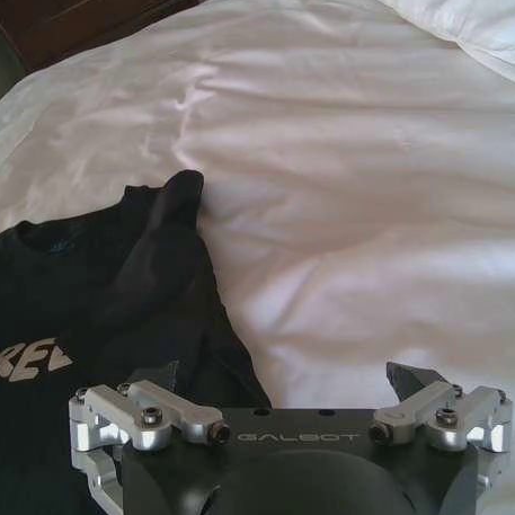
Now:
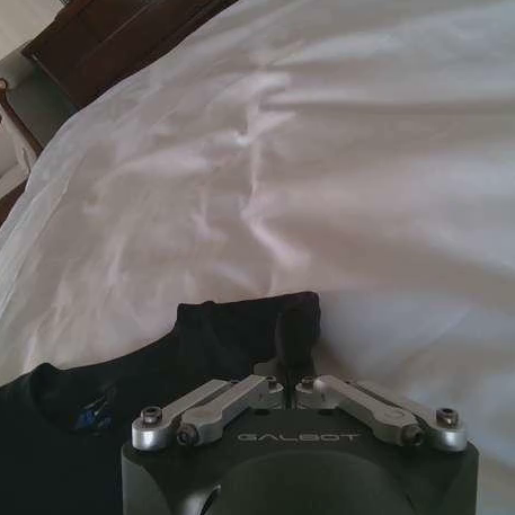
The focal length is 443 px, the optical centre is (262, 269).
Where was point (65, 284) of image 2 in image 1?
[35, 187]
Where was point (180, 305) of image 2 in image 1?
[127, 186]
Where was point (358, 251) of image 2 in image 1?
[232, 164]
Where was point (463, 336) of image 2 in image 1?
[267, 195]
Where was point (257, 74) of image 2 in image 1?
[197, 65]
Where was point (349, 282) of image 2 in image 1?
[224, 177]
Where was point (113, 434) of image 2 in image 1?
[76, 250]
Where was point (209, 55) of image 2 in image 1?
[164, 45]
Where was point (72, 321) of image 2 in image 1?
[44, 205]
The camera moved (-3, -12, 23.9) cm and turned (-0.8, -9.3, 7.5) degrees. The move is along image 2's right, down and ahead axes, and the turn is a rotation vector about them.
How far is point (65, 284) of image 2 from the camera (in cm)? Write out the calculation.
Same point in image 1: (35, 187)
Lens distortion: small
Corrected for the turn = (35, 187) rotated by (0.8, 9.3, -7.5) degrees = (111, 210)
Disparity in y = 210 - 284 = -74 px
Pixels from centre = 210 - 269 = -59 px
Depth = (focal length × move down - pixels from centre × move ahead) / disparity = (443 × (-12) - (-59) × 23.9) / (-74) = (-5316 - (-1410.1)) / (-74) = -3905.9 / (-74) = 52.8 cm
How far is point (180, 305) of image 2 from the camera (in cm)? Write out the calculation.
Same point in image 1: (127, 186)
Lens distortion: small
Corrected for the turn = (127, 186) rotated by (0.8, 9.3, -7.5) degrees = (192, 196)
Disparity in y = 196 - 305 = -109 px
Pixels from centre = 196 - 269 = -73 px
Depth = (focal length × move down - pixels from centre × move ahead) / disparity = (443 × (-12) - (-73) × 23.9) / (-109) = (-5316 - (-1744.7)) / (-109) = -3571.3 / (-109) = 32.8 cm
